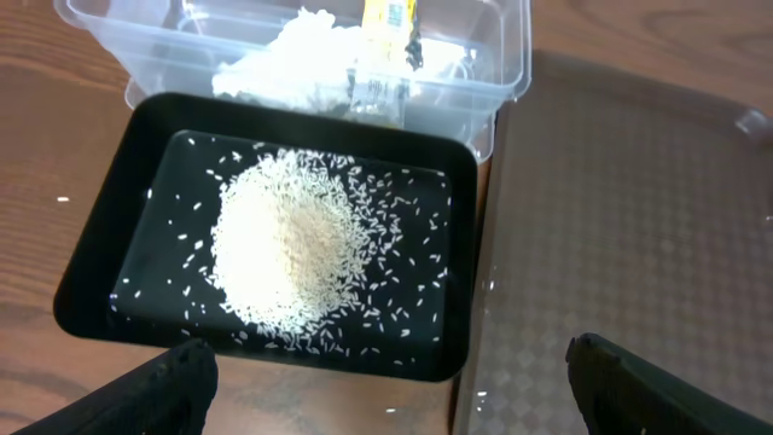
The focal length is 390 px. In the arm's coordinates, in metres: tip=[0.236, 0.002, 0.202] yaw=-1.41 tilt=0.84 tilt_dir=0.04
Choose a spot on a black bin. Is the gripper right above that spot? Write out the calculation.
Black bin: at (110, 266)
Going straight down, the gripper lands at: (348, 368)
Error right in the picture ≈ -0.178 m
Error up in the picture ≈ 0.068 m
Picture right, in the arm's axes = (cos(yaw), sin(yaw)) = (cos(-1.41), sin(-1.41)) = (0.160, -0.987)
Picture up, in the arm's axes = (-sin(yaw), cos(yaw)) = (0.987, 0.160)
Move = error right × picture right + error up × picture up = -0.178 × (0.160, -0.987) + 0.068 × (0.987, 0.160) = (0.039, 0.187) m
New position = tip + move = (0.236, 0.002) + (0.039, 0.187) = (0.275, 0.189) m
Distance to move = √(0.039² + 0.187²) = 0.191 m
Lined up (within 0.02 m)? 0.191 ≥ 0.02, so no
